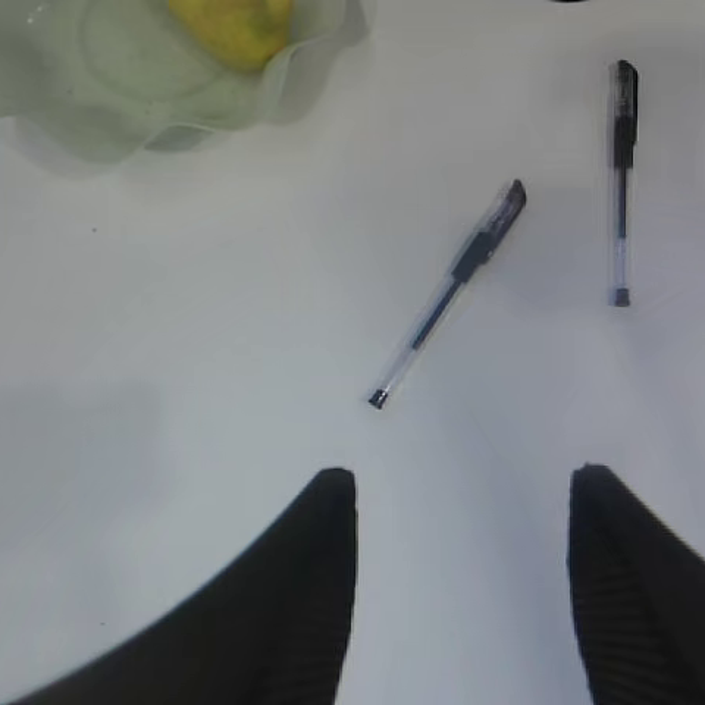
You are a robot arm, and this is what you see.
Operator: Which side edge, right or left, could the banana reach only after the longer sideways trip?
Robot: Right.
Operator: Is less or more of the plate at (69,103) found on the photo's left half than on its right half?
Robot: More.
Operator: Viewed in portrait after a clockwise quarter-turn, does the banana lie toward the top or bottom?
Robot: Top.
